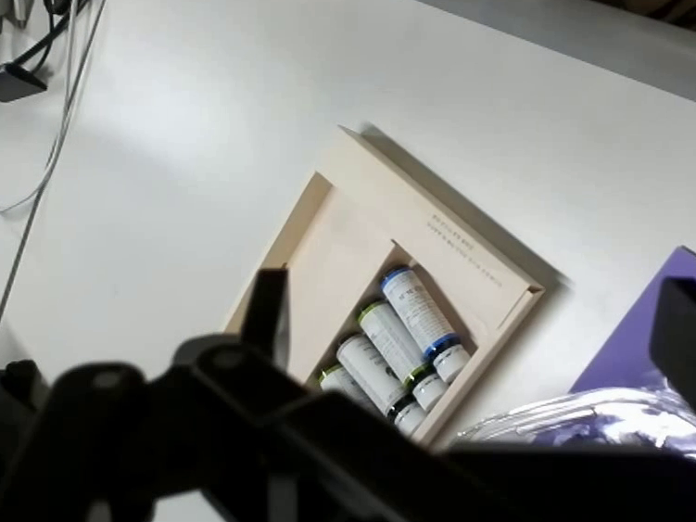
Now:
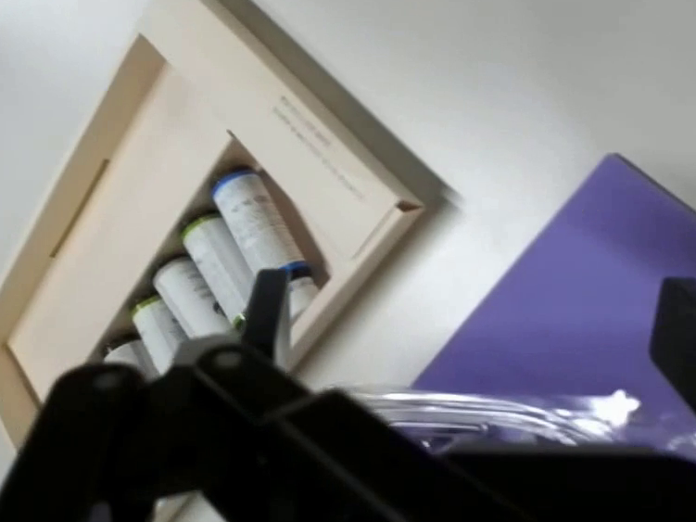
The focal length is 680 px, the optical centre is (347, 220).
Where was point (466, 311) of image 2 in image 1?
[583, 364]
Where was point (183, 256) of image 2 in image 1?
[359, 333]
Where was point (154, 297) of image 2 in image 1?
[336, 366]
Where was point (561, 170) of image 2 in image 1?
[645, 259]
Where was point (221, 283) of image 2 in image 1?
[392, 352]
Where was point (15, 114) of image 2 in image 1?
[202, 230]
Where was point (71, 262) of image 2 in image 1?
hidden
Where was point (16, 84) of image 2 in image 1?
[202, 207]
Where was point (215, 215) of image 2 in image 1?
[383, 302]
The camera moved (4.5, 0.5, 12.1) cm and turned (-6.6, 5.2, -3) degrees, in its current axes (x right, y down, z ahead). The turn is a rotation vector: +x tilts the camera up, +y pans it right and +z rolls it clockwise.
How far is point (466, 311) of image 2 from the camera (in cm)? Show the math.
Match in image 1: (583, 364)
Lens distortion: small
Corrected for the turn = (583, 364) rotated by (6.6, -5.2, 3) degrees = (507, 291)
Parallax in x = 507 - 466 = 41 px
Pixels from centre = 507 - 347 = 160 px
Depth = (focal length * move right - pixels from centre * move ahead) / parallax = (680 * 4.5 - 160 * 12.1) / 41 = (3060 - 1936) / 41 = 1124 / 41 = 27.4 cm
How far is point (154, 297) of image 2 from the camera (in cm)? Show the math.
Match in image 1: (336, 366)
Lens distortion: small
Corrected for the turn = (336, 366) rotated by (6.6, -5.2, 3) degrees = (269, 284)
Parallax in x = 269 - 154 = 115 px
Pixels from centre = 269 - 347 = -78 px
Depth = (focal length * move right - pixels from centre * move ahead) / parallax = (680 * 4.5 - (-78) * 12.1) / 115 = (3060 - (-943.8)) / 115 = 4003.8 / 115 = 34.8 cm
